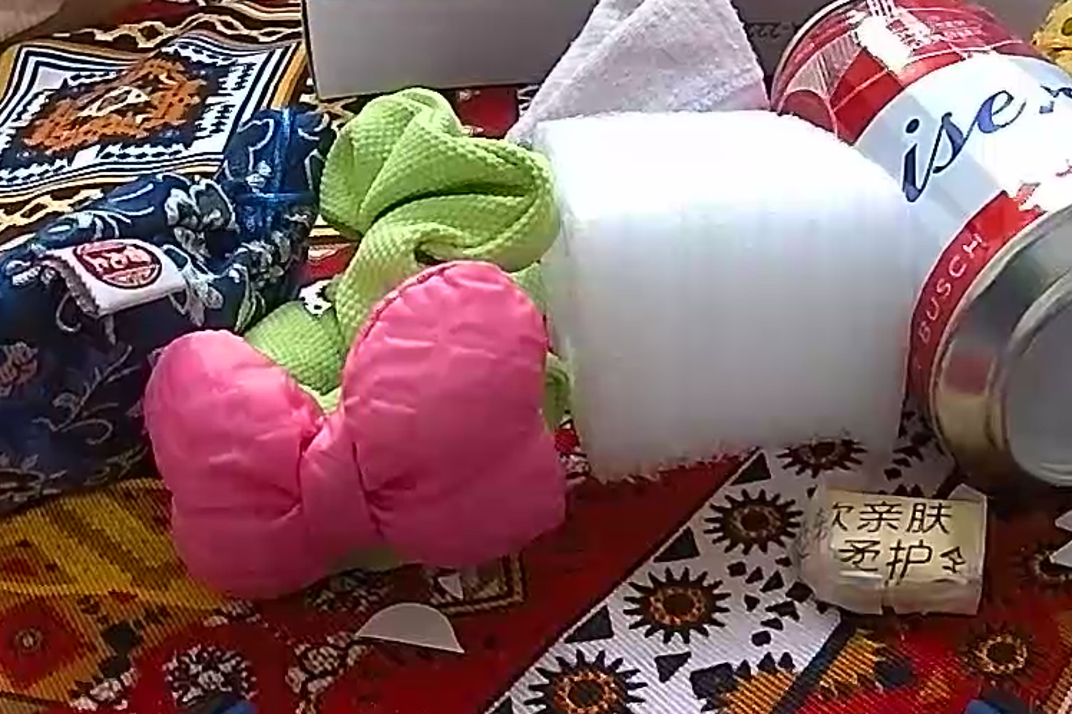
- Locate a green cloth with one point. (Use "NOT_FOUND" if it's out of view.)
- column 432, row 198
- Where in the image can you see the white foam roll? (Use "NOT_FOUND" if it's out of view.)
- column 718, row 291
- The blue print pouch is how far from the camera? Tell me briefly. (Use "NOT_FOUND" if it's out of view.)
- Measured from the camera, the blue print pouch is 0.136 m away.
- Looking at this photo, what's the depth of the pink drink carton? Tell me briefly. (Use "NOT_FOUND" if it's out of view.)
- NOT_FOUND
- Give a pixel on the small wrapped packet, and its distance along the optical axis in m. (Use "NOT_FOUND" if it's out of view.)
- column 897, row 549, 0.165 m
